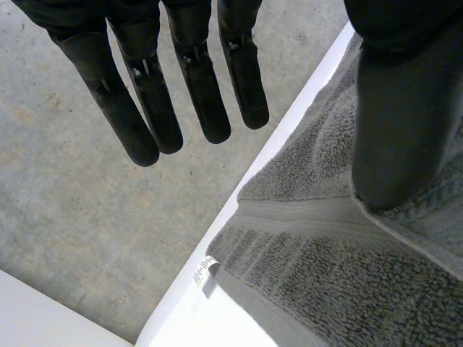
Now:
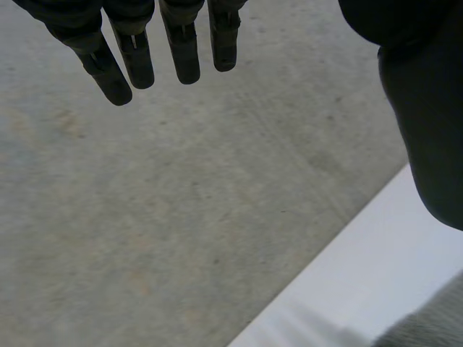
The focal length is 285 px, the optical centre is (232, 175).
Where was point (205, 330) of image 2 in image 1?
[196, 217]
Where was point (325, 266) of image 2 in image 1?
[262, 157]
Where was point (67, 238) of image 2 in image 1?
[86, 182]
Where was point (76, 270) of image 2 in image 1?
[100, 201]
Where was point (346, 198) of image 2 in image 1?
[272, 109]
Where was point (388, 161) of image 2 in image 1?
[299, 75]
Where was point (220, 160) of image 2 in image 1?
[175, 104]
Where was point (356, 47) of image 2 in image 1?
out of view
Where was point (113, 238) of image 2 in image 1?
[118, 175]
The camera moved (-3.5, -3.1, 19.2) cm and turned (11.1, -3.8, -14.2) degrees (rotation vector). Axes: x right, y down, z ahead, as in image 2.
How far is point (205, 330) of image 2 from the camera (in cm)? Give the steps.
Same point in image 1: (196, 217)
Lens distortion: small
With the camera's turn undone = (196, 217) rotated by (-11.1, 3.8, 14.2) degrees = (197, 266)
Shift in y = 266 - 330 = -64 px
Pixels from centre = 266 - 175 = 91 px
Depth = (focal length · move down - pixels from centre · move ahead) / shift = (285 · (-3.1) - 91 · 19.2) / (-64) = (-883.5 - 1747.2) / (-64) = -2630.7 / (-64) = 41.1 cm
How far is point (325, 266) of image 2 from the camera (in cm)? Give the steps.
Same point in image 1: (262, 157)
Lens distortion: small
With the camera's turn undone = (262, 157) rotated by (-11.1, 3.8, 14.2) degrees = (278, 222)
Shift in x = 278 - 325 = -47 px
Pixels from centre = 278 - 232 = 46 px
Depth = (focal length · move right - pixels from centre · move ahead) / shift = (285 · (-3.5) - 46 · 19.2) / (-47) = (-997.5 - 883.2) / (-47) = -1880.7 / (-47) = 40.0 cm
